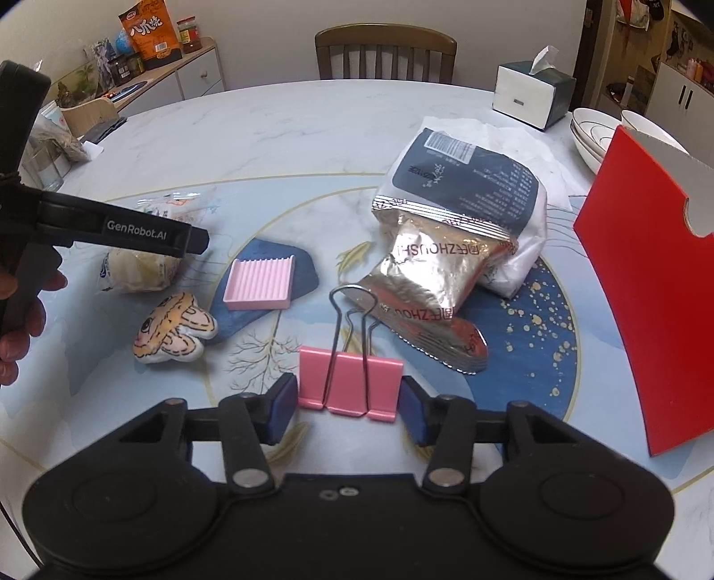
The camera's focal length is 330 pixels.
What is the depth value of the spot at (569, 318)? 19 centimetres
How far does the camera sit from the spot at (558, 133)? 36 centimetres
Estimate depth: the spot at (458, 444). 7 centimetres
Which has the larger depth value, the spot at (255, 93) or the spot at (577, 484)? The spot at (255, 93)
